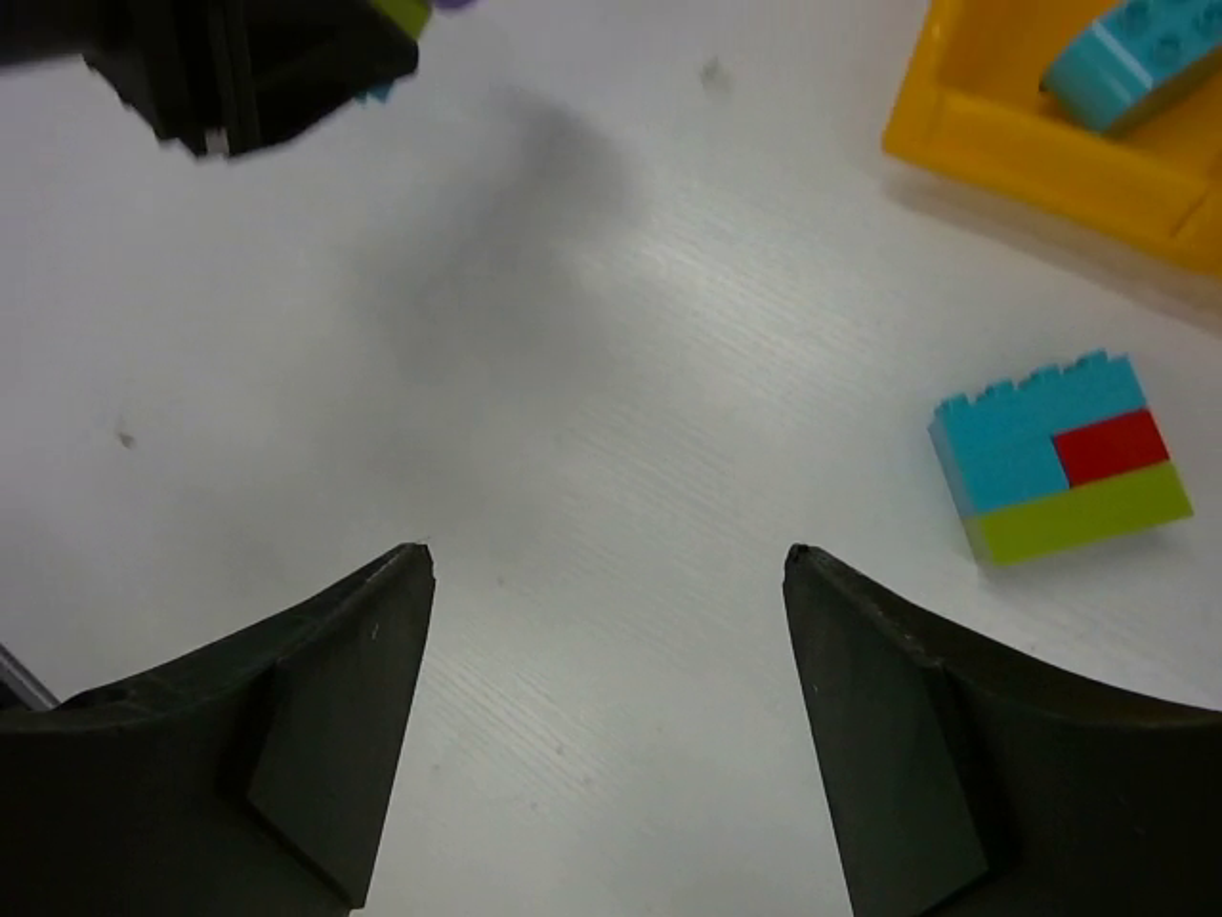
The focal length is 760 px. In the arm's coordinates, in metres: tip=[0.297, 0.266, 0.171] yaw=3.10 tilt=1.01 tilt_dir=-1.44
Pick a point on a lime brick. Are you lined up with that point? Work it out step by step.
Lime brick: pixel (1148, 497)
Spot straight below the gripper: (719, 557)
Offset right in the image ≈ 0.146 m
Offset up in the image ≈ 0.019 m
Image right, in the arm's axes = (cos(yaw), sin(yaw)) = (cos(3.10), sin(3.10)) = (-0.999, 0.042)
Image up, in the arm's axes = (-sin(yaw), cos(yaw)) = (-0.042, -0.999)
Move = offset right × image right + offset up × image up = 0.146 × (-0.999, 0.042) + 0.019 × (-0.042, -0.999) = (-0.147, -0.013) m
Target = tip + move = (0.297, 0.266) + (-0.147, -0.013) = (0.150, 0.253) m
Distance to move = √((-0.147)² + (-0.013)²) = 0.148 m
Lined up (within 0.02 m)? 0.148 ≥ 0.02, so no
